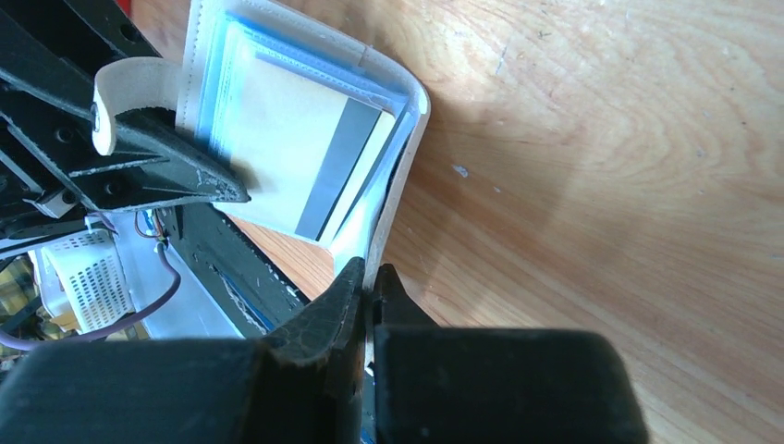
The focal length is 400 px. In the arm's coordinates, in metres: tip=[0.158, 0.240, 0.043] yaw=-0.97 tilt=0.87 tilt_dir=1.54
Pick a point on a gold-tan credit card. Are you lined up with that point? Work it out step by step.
Gold-tan credit card: pixel (295, 157)
Spot straight below the gripper: (423, 241)
Offset right in the image ≈ -0.044 m
Offset up in the image ≈ 0.034 m
Image right, in the arm's axes = (cos(yaw), sin(yaw)) = (cos(-0.97), sin(-0.97)) = (0.565, -0.825)
Image up, in the arm's axes = (-sin(yaw), cos(yaw)) = (0.825, 0.565)
Move = offset right × image right + offset up × image up = -0.044 × (0.565, -0.825) + 0.034 × (0.825, 0.565) = (0.003, 0.056) m
Target = tip + move = (0.158, 0.240) + (0.003, 0.056) = (0.161, 0.296) m
Length of the move = √(0.003² + 0.056²) = 0.056 m
Lined up (within 0.02 m)? 0.056 ≥ 0.02, so no
